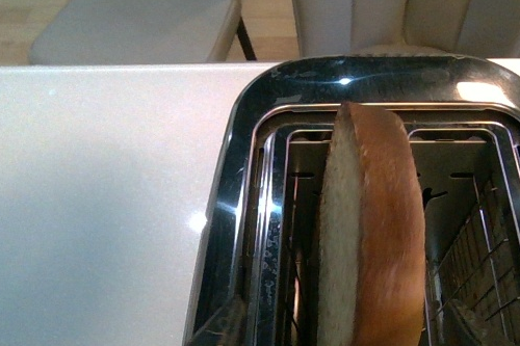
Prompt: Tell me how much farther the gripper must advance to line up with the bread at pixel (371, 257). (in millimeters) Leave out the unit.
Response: 9

